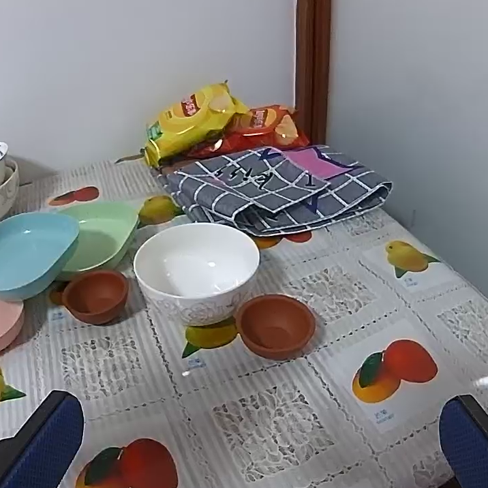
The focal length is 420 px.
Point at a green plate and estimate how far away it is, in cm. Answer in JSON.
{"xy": [108, 225], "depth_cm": 54.0}
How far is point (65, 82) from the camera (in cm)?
62.4
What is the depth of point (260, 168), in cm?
59.1
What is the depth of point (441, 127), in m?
0.571
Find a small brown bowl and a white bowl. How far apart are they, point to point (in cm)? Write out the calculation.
Small brown bowl: pixel (274, 323), depth: about 40.0 cm
White bowl: pixel (194, 270), depth: about 44.7 cm
Gap across the image: about 9.8 cm
Depth gap = 44.7 - 40.0 = 4.7 cm
Total distance = sqrt(gap across the image^2 + depth gap^2) = sqrt(9.8^2 + 4.7^2) = 10.9 cm
